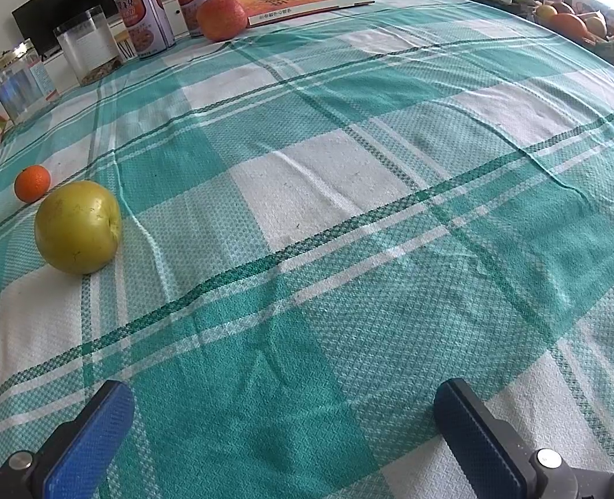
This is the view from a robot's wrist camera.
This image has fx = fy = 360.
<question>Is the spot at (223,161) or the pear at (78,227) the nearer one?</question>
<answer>The pear at (78,227) is in front.</answer>
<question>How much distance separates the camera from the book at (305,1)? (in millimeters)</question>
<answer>434 mm.</answer>
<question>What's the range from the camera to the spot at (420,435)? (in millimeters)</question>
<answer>Somewhere near 101 mm.</answer>
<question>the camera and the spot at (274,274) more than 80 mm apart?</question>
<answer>yep</answer>
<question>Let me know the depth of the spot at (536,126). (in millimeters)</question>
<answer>The spot at (536,126) sits about 204 mm away.</answer>
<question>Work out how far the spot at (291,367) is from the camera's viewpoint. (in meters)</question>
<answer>0.122 m from the camera.</answer>
